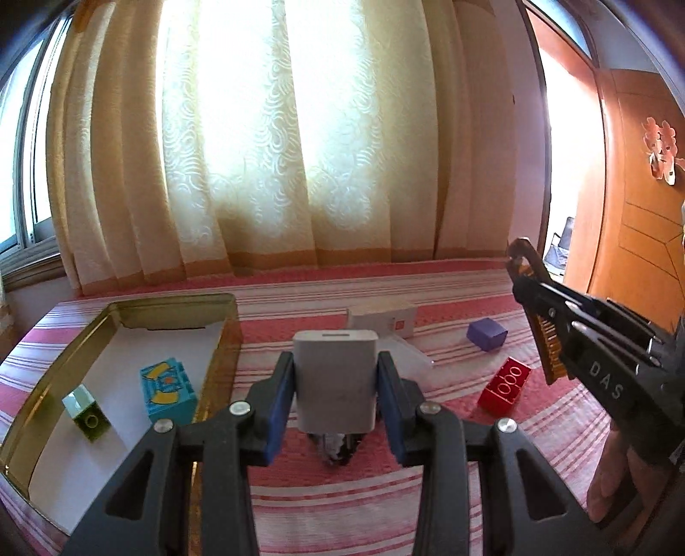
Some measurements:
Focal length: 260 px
If you measured from the camera, how much farther would the surface at column 368, row 81 be than the surface at column 392, row 401 in millimetres? Answer in JSON.
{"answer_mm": 256}
In the actual world, the surface at column 392, row 401 is how far from the surface at column 455, row 397 in millimetres? Answer in JSON.
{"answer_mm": 162}
If you stretched a string from the surface at column 495, row 102 straight to the surface at column 368, row 81, how long would it be in millimetres? Answer in JSON.
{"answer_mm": 314}
Is the surface at column 416, row 228 nearer the camera than the surface at column 455, row 397, or is it the reverse? Answer in JSON.
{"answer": "surface at column 455, row 397"}
